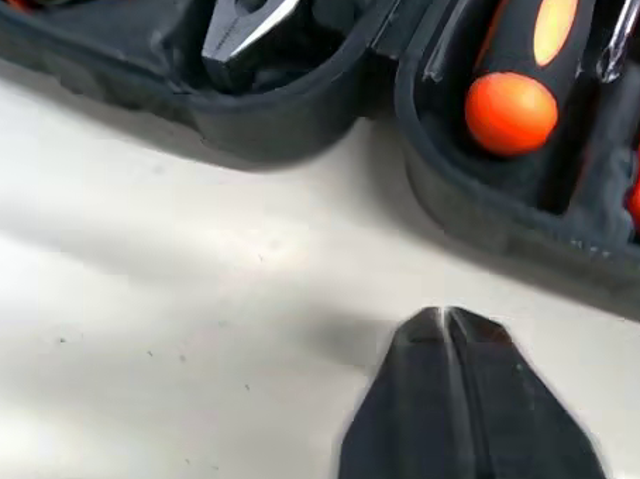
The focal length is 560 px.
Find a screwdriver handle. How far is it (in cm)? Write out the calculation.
Location: (519, 86)
Endpoints: (488, 34), (578, 70)
Apparent size = √((578 − 488)² + (70 − 34)²) = 97 px
Real size ≈ 2.1 cm
Depth = focal length × real size ÷ apparent size = 560 × 2.1 ÷ 97 = 12.1 cm
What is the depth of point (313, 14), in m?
0.12
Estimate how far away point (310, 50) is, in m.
0.13
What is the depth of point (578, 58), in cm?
12.4
